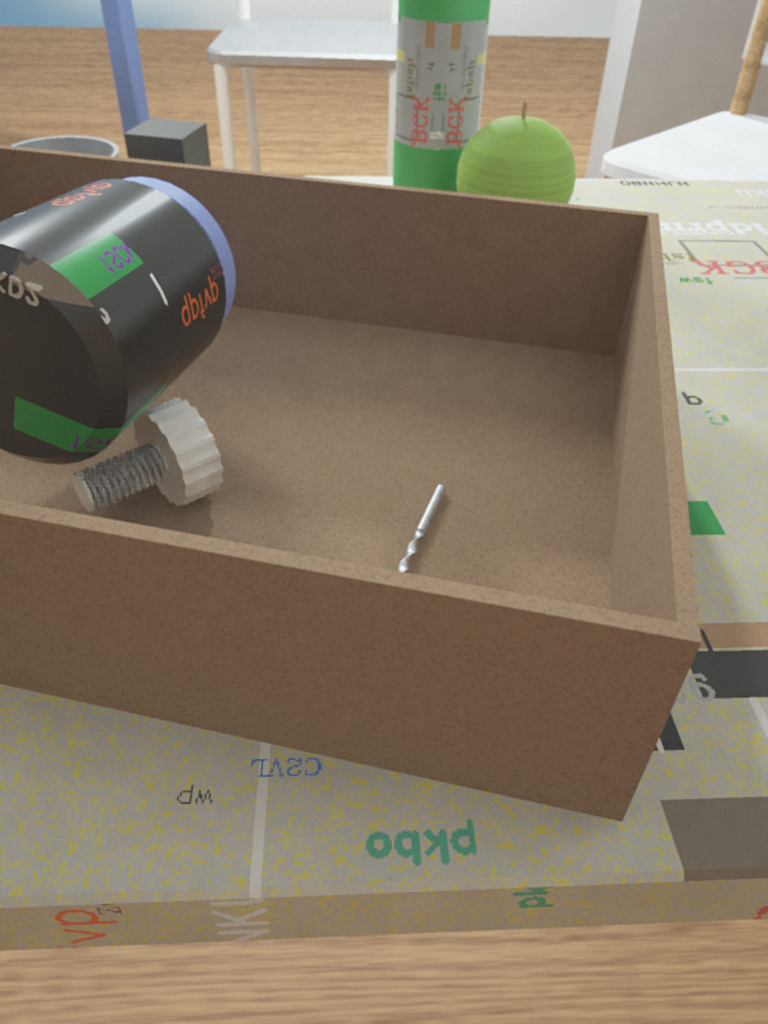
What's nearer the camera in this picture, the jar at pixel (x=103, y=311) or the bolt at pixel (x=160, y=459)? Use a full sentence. In this photo, of the jar at pixel (x=103, y=311) and the bolt at pixel (x=160, y=459), the one closer to the camera is the jar.
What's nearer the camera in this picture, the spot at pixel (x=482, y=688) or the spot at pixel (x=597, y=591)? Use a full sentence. In this photo, of the spot at pixel (x=482, y=688) and the spot at pixel (x=597, y=591), the one closer to the camera is the spot at pixel (x=482, y=688).
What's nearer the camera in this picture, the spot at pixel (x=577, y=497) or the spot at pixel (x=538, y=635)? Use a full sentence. In this photo, of the spot at pixel (x=577, y=497) and the spot at pixel (x=538, y=635), the one closer to the camera is the spot at pixel (x=538, y=635).
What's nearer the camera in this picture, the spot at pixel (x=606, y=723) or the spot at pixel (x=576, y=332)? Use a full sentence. In this photo, of the spot at pixel (x=606, y=723) and the spot at pixel (x=576, y=332), the one closer to the camera is the spot at pixel (x=606, y=723).
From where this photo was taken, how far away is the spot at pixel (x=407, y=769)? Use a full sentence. The range from the camera to the spot at pixel (x=407, y=769) is 22.2 cm.
